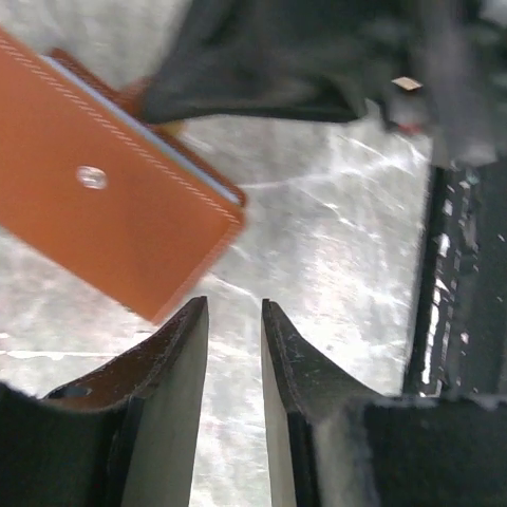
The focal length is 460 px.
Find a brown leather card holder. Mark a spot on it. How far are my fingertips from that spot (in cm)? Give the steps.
Where the fingertips would meet: at (234, 309), depth ≈ 14.9 cm
Brown leather card holder: at (81, 176), depth ≈ 15.8 cm
Ahead = object depth − fingertip depth = 15.8 − 14.9 = 0.9 cm
Right of the fingertips ≈ -5.4 cm
Down from the fingertips ≈ -4.5 cm
Straight-line distance = √(ahead² + right² + down²) = √(0.9² + (-5.4)² + (-4.5)²) = 7.1 cm
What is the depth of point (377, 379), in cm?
23.3
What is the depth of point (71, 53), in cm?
19.0
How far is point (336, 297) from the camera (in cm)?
22.3
